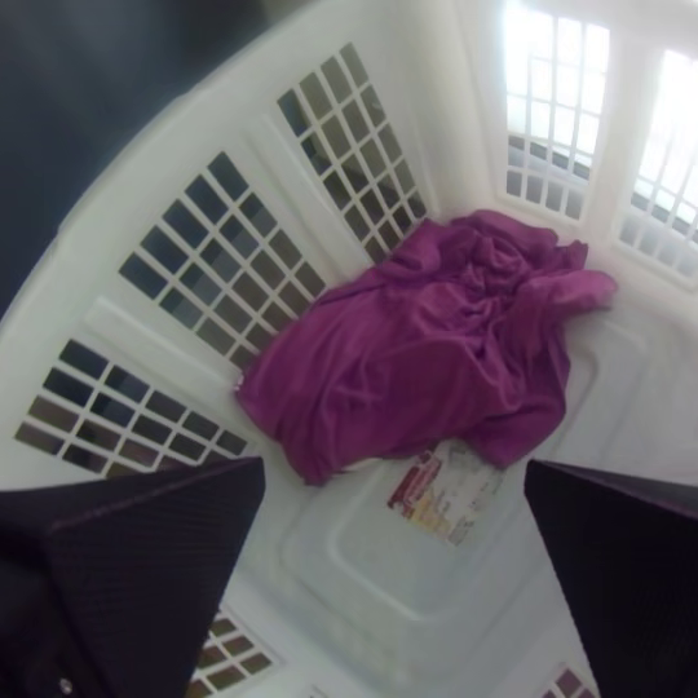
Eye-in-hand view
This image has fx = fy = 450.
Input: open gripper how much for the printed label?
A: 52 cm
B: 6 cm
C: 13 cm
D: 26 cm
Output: B
